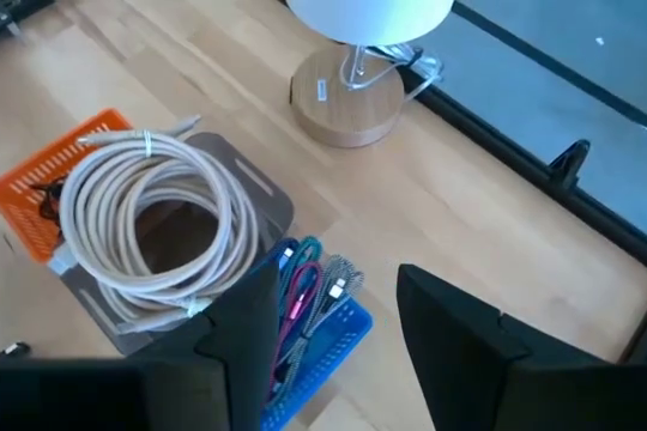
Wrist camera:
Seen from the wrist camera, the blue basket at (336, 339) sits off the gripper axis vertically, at 7.7 inches down.
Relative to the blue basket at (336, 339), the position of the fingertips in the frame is higher.
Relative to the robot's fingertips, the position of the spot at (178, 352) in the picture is lower.
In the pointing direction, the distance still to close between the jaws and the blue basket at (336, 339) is 8.6 inches.
